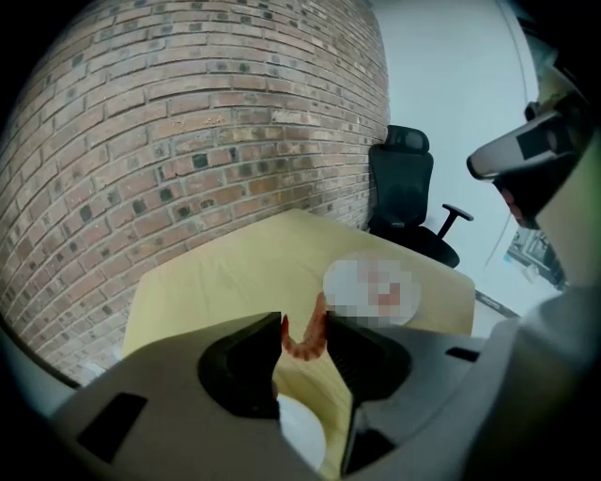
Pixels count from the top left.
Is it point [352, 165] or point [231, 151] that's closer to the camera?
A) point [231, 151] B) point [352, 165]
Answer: A
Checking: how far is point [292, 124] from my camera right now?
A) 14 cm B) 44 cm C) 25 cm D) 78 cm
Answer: B
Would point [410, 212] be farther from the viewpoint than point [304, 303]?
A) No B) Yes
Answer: B
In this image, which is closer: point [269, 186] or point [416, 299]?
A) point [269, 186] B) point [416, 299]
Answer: B
